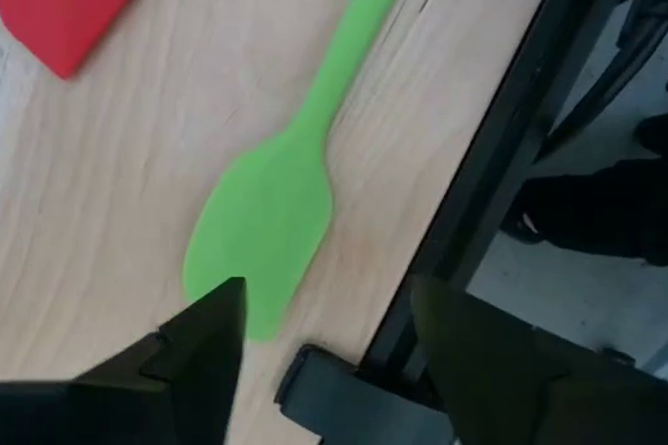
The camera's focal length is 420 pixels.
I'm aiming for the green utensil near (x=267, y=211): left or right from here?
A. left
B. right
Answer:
A. left
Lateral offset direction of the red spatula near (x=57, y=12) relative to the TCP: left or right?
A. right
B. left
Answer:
B. left
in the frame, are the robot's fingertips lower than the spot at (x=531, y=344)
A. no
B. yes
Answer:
A. no
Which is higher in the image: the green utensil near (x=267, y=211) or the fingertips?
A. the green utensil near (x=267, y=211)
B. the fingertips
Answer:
A. the green utensil near (x=267, y=211)
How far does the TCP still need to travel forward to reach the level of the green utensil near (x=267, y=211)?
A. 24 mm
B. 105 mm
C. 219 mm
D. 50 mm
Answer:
A. 24 mm
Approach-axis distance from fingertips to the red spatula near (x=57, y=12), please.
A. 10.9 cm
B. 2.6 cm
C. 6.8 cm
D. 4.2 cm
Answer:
D. 4.2 cm
